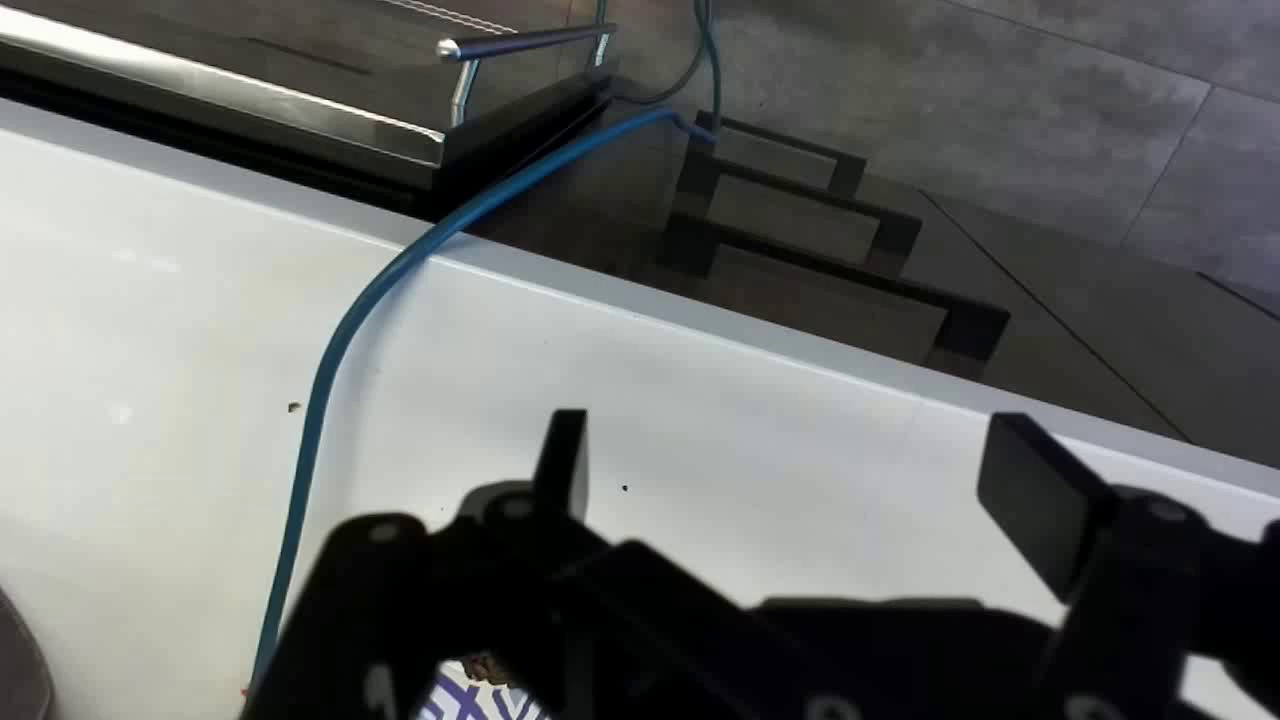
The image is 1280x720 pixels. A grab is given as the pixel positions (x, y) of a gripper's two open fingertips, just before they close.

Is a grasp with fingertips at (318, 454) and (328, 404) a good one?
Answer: No

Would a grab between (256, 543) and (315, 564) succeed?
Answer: No

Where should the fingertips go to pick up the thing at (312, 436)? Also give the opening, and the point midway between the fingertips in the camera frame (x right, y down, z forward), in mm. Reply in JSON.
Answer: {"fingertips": [[298, 400], [357, 428]], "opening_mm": 33, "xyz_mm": [-164, 27, 381]}

